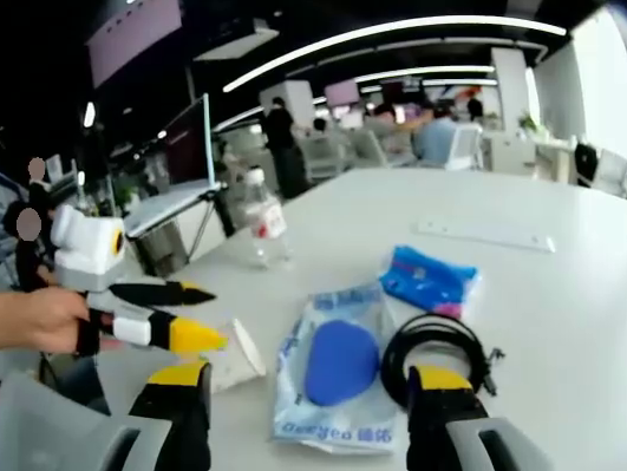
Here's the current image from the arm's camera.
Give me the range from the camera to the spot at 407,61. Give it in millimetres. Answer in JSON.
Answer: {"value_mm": 4371}
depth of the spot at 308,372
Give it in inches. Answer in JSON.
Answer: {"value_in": 8.8}
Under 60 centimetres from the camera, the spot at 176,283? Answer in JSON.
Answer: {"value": true}
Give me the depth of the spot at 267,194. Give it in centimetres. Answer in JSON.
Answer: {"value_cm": 41.1}
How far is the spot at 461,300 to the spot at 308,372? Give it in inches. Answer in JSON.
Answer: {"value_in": 7.7}
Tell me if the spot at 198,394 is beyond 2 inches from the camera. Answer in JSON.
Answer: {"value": true}
